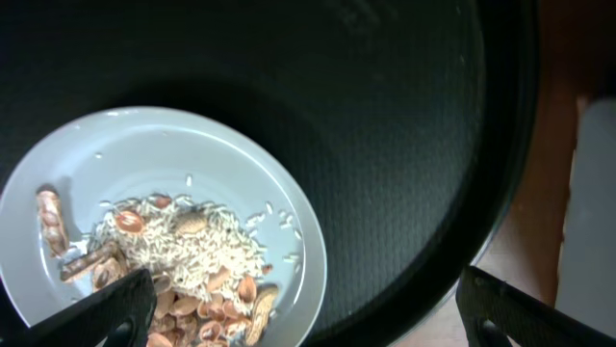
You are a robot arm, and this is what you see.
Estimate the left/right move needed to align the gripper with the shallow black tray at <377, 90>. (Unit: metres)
right by 0.039 metres
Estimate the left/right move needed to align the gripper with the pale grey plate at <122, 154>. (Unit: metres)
left by 0.106 metres
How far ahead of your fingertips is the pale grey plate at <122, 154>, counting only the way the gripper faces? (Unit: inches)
about 3.7 inches
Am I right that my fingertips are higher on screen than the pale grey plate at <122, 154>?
no
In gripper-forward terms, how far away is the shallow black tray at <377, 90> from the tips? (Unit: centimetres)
about 10.6 centimetres
